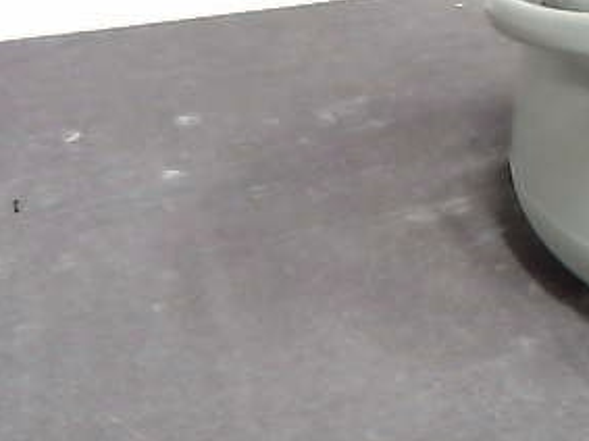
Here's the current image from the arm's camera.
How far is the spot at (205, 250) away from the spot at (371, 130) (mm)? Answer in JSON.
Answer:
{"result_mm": 147}
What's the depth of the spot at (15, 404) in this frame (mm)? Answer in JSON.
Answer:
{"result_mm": 335}
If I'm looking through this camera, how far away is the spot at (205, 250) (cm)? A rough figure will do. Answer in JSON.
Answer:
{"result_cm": 42}
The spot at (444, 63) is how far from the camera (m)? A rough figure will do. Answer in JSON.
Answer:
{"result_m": 0.61}
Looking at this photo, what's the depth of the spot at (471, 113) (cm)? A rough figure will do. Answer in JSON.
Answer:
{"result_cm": 54}
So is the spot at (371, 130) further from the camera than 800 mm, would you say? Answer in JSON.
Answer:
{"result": false}
